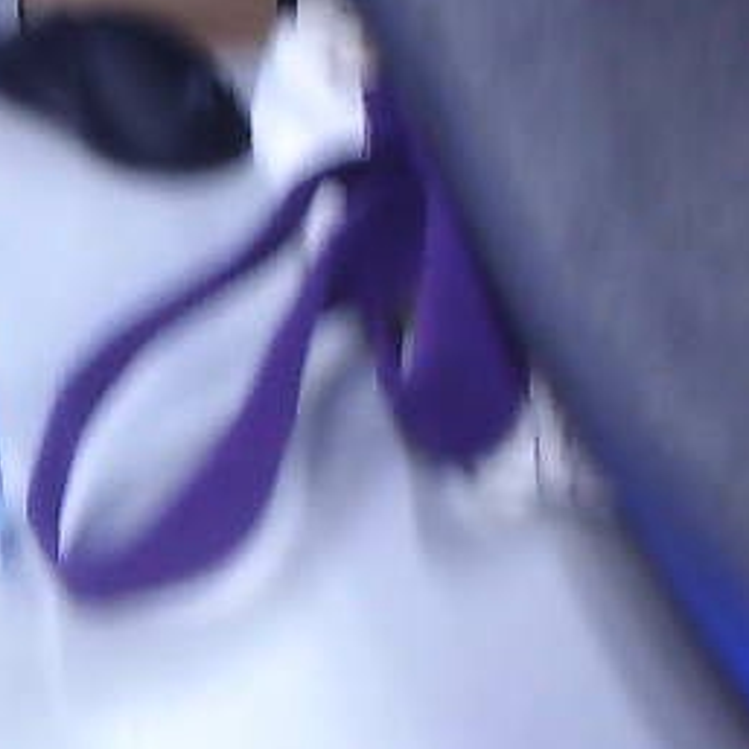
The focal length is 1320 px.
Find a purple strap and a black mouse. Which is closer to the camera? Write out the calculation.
Purple strap: pixel (391, 263), depth: about 34.3 cm
Black mouse: pixel (144, 100), depth: about 47.0 cm
Depths: 34.3 < 47.0
Closer to the camera: purple strap
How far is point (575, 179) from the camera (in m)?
0.305
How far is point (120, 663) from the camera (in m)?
0.290
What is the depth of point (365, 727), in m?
0.274
